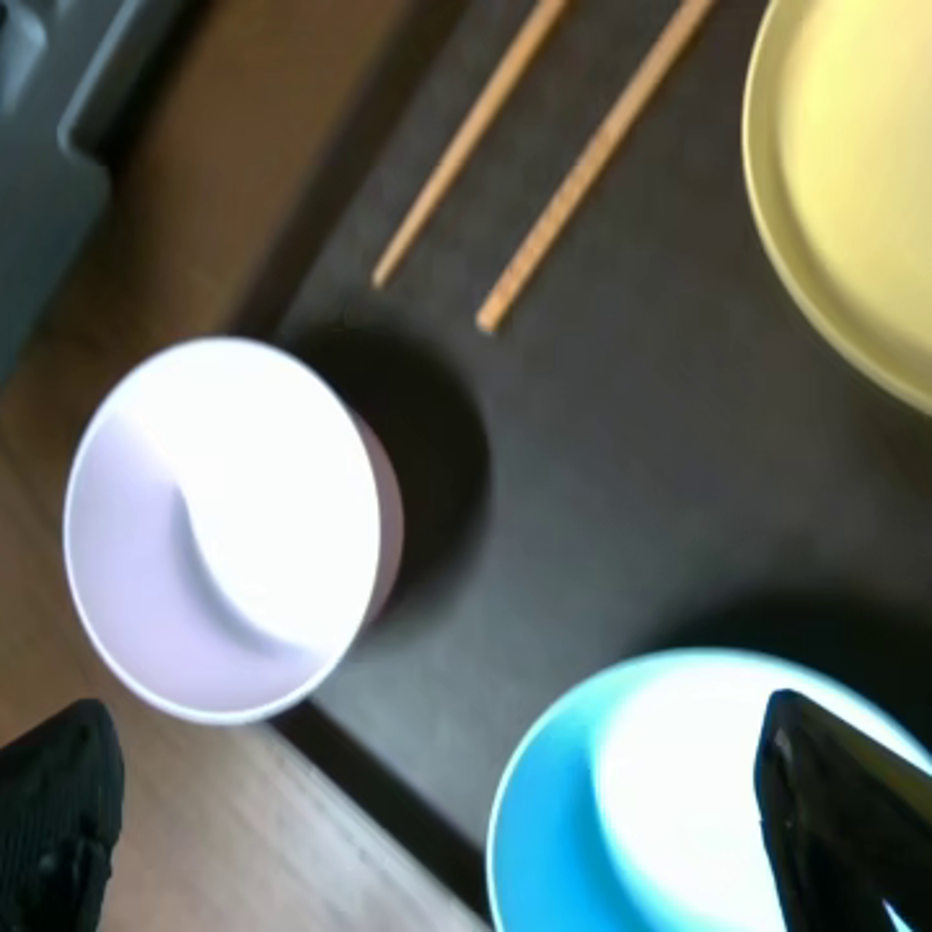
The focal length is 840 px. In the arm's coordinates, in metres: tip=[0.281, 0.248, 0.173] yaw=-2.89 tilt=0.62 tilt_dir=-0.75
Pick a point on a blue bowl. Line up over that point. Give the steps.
Blue bowl: at (570, 884)
Where the gripper would land: (634, 621)
Error right in the picture ≈ -0.016 m
Error up in the picture ≈ -0.075 m
Picture right, in the arm's axes = (cos(yaw), sin(yaw)) = (cos(-2.89), sin(-2.89)) = (-0.969, -0.249)
Picture up, in the arm's axes = (-sin(yaw), cos(yaw)) = (0.249, -0.969)
Move = error right * picture right + error up * picture up = -0.016 * (-0.969, -0.249) + (-0.075) * (0.249, -0.969) = (-0.003, 0.077) m
Target = tip + move = (0.281, 0.248) + (-0.003, 0.077) = (0.278, 0.325) m
Length of the move = sqrt((-0.003)^2 + 0.077^2) = 0.077 m
Lined up to begin with (within 0.02 m)? 0.077 >= 0.02, so no
